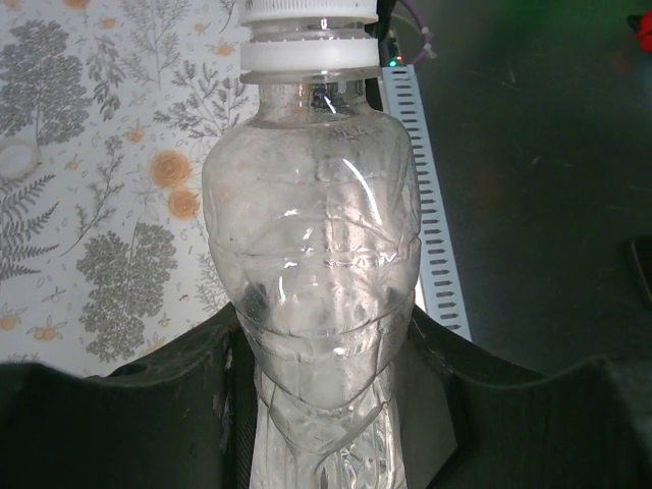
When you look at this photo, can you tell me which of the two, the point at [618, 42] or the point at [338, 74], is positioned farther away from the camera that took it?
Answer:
The point at [618, 42].
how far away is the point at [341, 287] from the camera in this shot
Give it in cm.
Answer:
Approximately 8.2 centimeters.
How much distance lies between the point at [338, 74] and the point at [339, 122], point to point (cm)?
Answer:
Approximately 0.9 centimeters.
